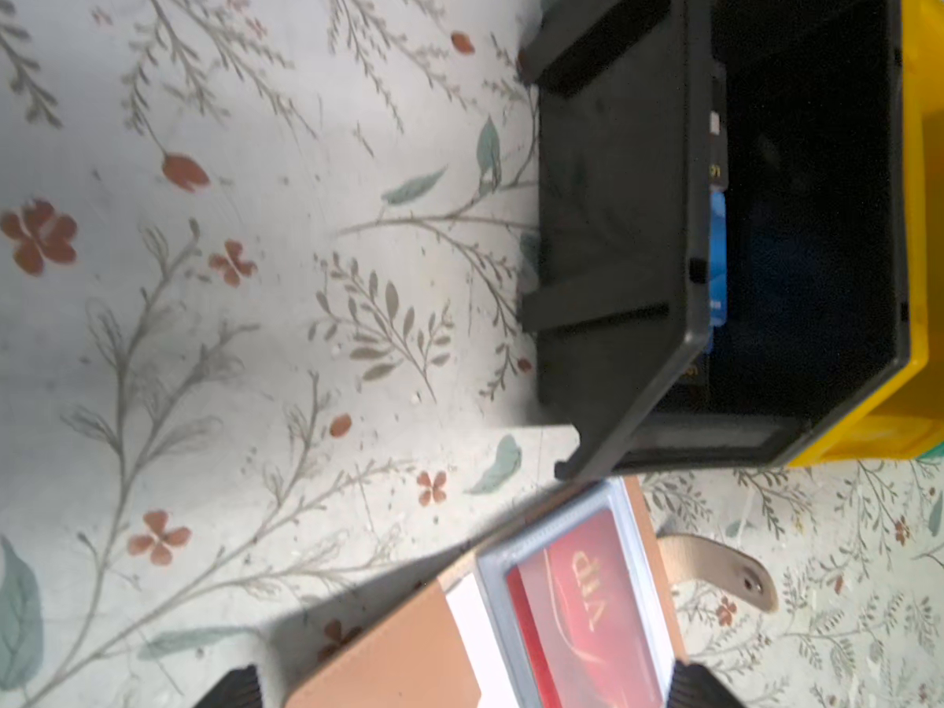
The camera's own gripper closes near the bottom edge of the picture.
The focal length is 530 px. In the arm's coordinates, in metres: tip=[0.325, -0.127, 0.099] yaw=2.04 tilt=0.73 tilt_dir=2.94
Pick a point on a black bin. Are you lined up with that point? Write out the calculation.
Black bin: at (764, 5)
Going straight down, the gripper lands at: (334, 582)
Offset right in the picture ≈ 0.147 m
Offset up in the picture ≈ 0.199 m
Picture right, in the arm's axes = (cos(yaw), sin(yaw)) = (cos(2.04), sin(2.04)) = (-0.452, 0.892)
Picture up, in the arm's axes = (-sin(yaw), cos(yaw)) = (-0.892, -0.452)
Move = offset right · picture right + offset up · picture up = 0.147 · (-0.452, 0.892) + 0.199 · (-0.892, -0.452) = (-0.244, 0.041) m
Target = tip + move = (0.325, -0.127) + (-0.244, 0.041) = (0.081, -0.086) m
Distance to move = √((-0.244)² + 0.041²) = 0.247 m
Lined up (within 0.02 m)? 0.247 ≥ 0.02, so no
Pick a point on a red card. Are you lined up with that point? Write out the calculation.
Red card: at (569, 584)
Going straight down, the gripper lands at: (334, 582)
Offset right in the picture ≈ 0.086 m
Offset up in the picture ≈ -0.008 m
Picture right, in the arm's axes = (cos(yaw), sin(yaw)) = (cos(2.04), sin(2.04)) = (-0.452, 0.892)
Picture up, in the arm's axes = (-sin(yaw), cos(yaw)) = (-0.892, -0.452)
Move = offset right · picture right + offset up · picture up = 0.086 · (-0.452, 0.892) + (-0.008) · (-0.892, -0.452) = (-0.032, 0.080) m
Target = tip + move = (0.325, -0.127) + (-0.032, 0.080) = (0.293, -0.047) m
Distance to move = √((-0.032)² + 0.080²) = 0.086 m
Lined up (within 0.02 m)? 0.086 ≥ 0.02, so no
